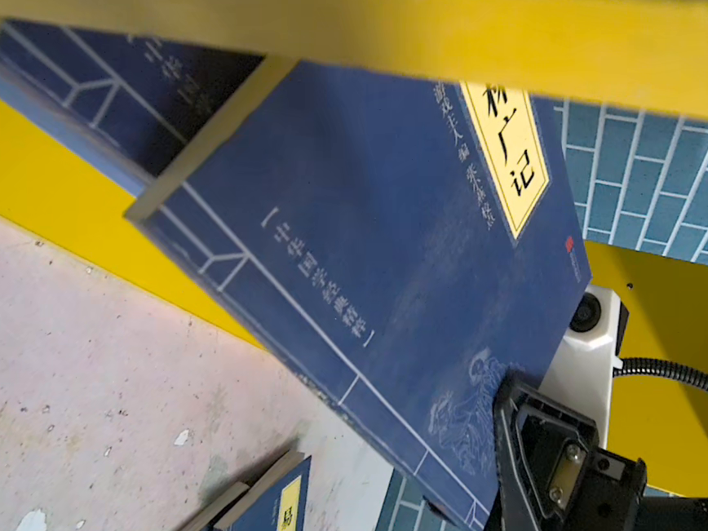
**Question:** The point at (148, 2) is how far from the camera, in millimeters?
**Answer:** 59

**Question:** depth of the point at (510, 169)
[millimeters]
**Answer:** 169

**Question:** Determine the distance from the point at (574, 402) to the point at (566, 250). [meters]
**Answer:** 0.089

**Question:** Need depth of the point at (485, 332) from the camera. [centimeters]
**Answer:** 18.2

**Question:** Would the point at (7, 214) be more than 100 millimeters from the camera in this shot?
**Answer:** Yep.

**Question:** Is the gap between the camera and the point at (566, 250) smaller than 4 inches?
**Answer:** Nope.

